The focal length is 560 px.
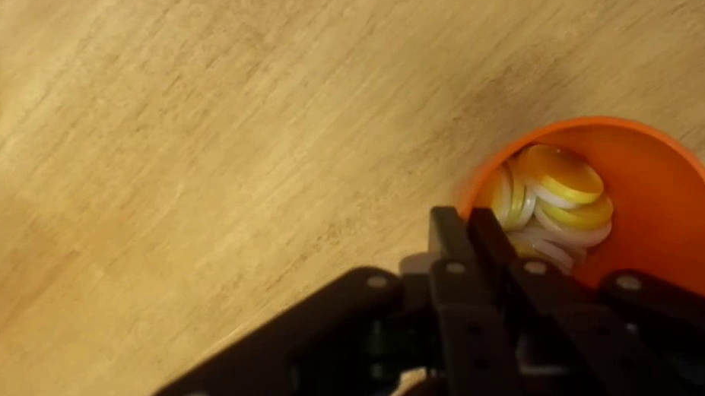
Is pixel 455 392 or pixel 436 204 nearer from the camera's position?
pixel 455 392

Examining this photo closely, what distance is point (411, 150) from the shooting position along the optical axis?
0.251 meters

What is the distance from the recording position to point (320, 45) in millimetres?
250

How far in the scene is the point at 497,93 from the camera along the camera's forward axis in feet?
0.792

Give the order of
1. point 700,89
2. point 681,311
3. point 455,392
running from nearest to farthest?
1. point 455,392
2. point 681,311
3. point 700,89

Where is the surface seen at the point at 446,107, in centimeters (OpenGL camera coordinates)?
(4.2, 4.0, -24.6)

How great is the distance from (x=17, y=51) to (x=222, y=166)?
118 mm

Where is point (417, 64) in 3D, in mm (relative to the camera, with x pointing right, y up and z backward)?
(29, 59, -245)

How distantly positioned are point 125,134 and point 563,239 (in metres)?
0.205

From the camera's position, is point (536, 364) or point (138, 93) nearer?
point (536, 364)

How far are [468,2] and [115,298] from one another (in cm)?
22.2

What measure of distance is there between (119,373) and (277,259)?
106mm

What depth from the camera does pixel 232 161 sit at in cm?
26.5

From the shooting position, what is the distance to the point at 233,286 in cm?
27.5

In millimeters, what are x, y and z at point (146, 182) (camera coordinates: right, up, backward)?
(-101, 8, -273)

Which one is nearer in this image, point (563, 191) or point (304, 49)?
point (563, 191)

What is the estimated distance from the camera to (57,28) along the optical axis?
26.9cm

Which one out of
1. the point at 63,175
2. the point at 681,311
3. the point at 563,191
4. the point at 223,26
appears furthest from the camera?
the point at 63,175

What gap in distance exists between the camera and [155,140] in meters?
0.269

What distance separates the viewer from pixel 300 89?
10.04 inches

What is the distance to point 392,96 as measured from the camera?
249 mm

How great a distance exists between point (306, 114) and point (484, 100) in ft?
0.264

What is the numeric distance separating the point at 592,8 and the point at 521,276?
15.5 centimetres
